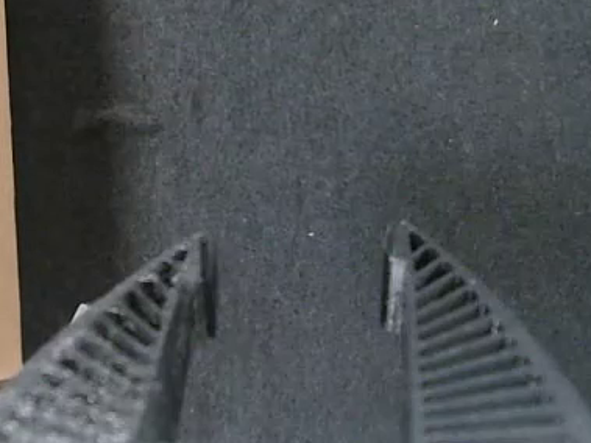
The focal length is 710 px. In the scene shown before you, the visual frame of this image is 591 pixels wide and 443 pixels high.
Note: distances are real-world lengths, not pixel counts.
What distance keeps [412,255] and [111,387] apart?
55 mm

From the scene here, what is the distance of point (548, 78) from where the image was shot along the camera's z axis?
18.8cm

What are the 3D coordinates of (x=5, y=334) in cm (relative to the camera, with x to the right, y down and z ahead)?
(-6.6, 2.5, 16.2)

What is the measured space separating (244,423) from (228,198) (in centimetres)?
5.7

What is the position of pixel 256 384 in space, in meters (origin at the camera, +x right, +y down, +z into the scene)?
(-0.010, 0.041, 0.183)

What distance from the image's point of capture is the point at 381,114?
188 mm

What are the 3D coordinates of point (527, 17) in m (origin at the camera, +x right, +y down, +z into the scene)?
(0.063, -0.055, 0.190)

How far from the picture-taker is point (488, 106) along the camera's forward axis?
188mm

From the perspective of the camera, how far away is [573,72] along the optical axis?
0.188 m

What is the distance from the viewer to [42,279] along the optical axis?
0.187 meters

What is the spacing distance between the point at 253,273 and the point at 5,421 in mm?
100

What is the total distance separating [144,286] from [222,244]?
0.231 feet

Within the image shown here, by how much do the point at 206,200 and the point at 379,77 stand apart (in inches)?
2.25

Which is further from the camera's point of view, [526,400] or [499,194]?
[499,194]

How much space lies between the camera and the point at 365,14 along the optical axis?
191 mm

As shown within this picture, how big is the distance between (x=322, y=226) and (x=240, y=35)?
0.189 feet

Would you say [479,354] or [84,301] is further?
[84,301]

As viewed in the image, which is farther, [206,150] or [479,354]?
[206,150]

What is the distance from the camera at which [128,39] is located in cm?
19.3

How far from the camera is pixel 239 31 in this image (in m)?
0.192

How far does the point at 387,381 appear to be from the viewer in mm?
183
